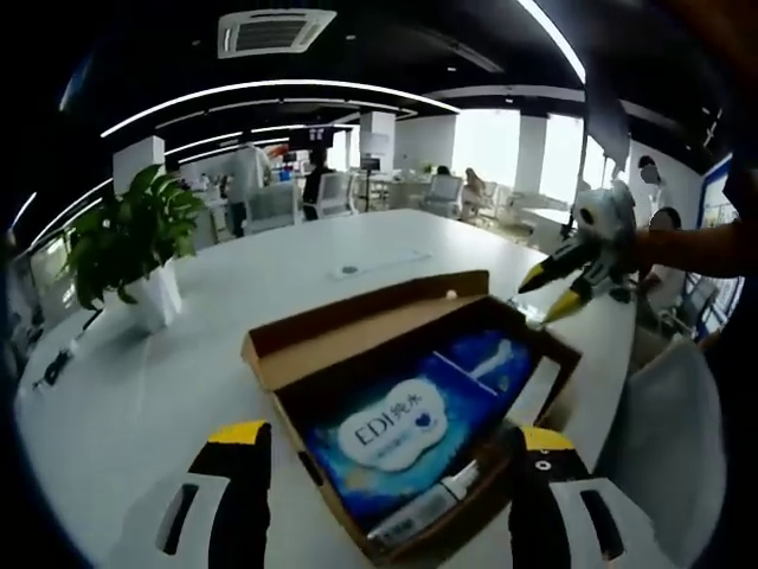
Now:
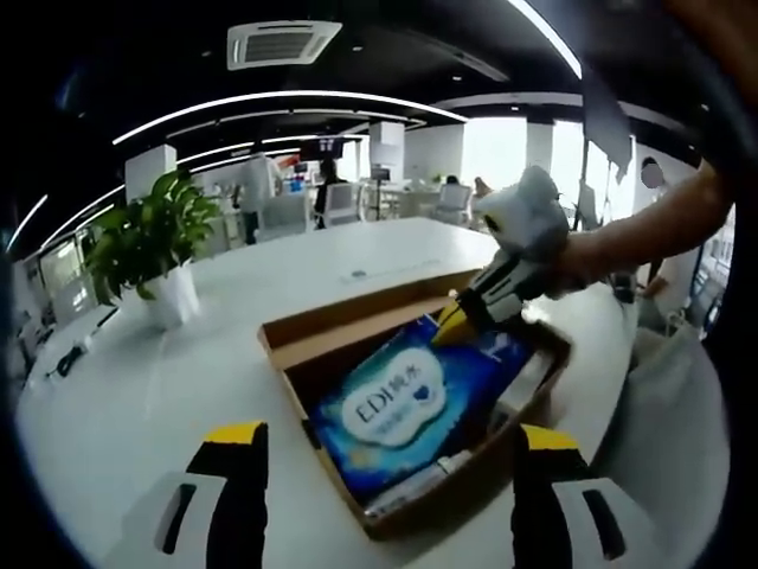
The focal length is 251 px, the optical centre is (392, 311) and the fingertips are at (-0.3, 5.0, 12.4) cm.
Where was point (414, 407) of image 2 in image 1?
[415, 433]
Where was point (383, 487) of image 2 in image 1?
[384, 513]
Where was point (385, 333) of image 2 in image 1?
[381, 347]
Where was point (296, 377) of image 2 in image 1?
[287, 398]
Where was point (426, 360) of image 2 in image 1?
[427, 389]
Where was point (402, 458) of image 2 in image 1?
[403, 483]
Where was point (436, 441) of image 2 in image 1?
[438, 468]
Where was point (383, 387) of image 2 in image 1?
[384, 412]
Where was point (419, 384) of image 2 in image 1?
[421, 412]
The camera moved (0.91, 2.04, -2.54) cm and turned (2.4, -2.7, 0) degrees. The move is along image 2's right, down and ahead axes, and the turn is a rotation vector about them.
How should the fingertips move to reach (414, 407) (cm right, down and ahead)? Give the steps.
Same point in image 1: (415, 433)
Lens distortion: too large to triangulate
Estimated depth: about 22.7 cm
Right of the camera: about 2.1 cm
Down from the camera: about 9.1 cm
Offset = (right, down, depth) - fingertips = (2.1, 9.1, 22.7) - (-0.3, 5.0, 12.4) = (2.4, 4.1, 10.3) cm
If I closed now, would that point be between the fingertips? no
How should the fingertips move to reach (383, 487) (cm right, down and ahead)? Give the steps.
Same point in image 1: (384, 513)
Lens distortion: too large to triangulate
Estimated depth: about 17.1 cm
Right of the camera: about -0.8 cm
Down from the camera: about 14.6 cm
Offset = (right, down, depth) - fingertips = (-0.8, 14.6, 17.1) - (-0.3, 5.0, 12.4) = (-0.5, 9.6, 4.7) cm
If I closed now, would that point be between the fingertips? no
